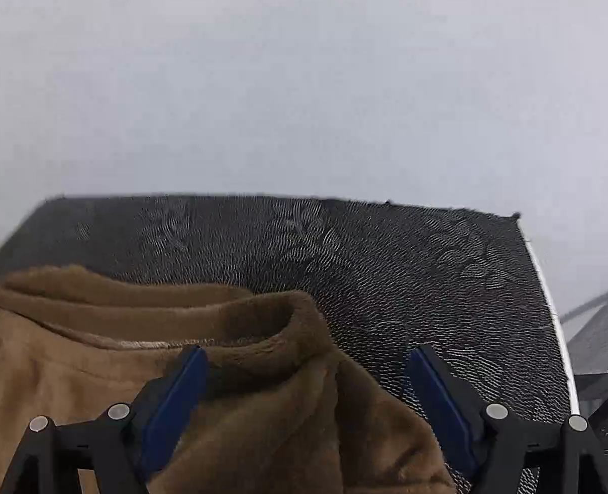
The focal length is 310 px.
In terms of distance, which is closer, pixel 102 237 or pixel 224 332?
pixel 224 332

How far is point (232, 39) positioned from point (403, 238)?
24.9 cm

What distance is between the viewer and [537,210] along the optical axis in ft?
0.871

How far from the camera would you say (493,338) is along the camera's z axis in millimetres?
189

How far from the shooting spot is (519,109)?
0.206m

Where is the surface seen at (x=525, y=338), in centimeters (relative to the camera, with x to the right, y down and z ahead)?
(16.9, 6.9, 18.3)

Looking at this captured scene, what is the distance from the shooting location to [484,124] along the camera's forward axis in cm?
23.2

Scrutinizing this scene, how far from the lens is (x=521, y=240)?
25.8cm

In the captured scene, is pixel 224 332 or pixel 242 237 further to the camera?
pixel 242 237

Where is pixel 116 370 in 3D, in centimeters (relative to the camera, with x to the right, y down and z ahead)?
(-13.6, 8.8, 18.1)

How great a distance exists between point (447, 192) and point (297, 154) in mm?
165

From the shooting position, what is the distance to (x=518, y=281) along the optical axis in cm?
22.2

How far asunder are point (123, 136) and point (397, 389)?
403 millimetres

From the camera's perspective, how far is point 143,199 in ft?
1.151

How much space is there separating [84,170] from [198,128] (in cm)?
22.2

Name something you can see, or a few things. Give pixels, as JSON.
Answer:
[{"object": "brown fleece garment", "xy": [252, 413]}]

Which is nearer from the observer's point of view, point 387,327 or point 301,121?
point 387,327

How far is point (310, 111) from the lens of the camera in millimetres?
281
